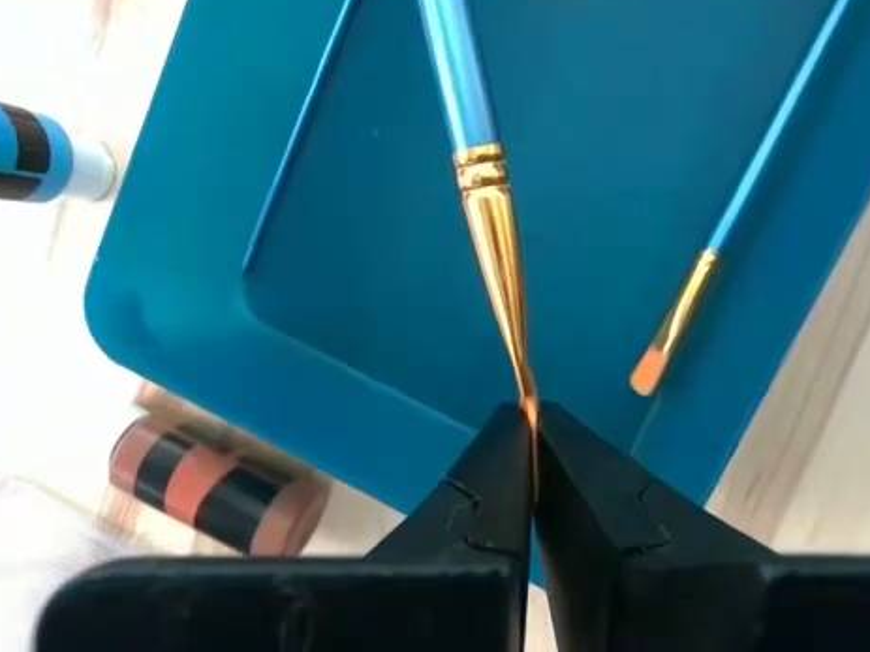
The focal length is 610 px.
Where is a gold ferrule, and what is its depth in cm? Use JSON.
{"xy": [666, 341], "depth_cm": 21.1}
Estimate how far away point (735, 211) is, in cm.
20.9
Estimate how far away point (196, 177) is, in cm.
19.5
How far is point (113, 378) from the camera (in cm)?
25.9
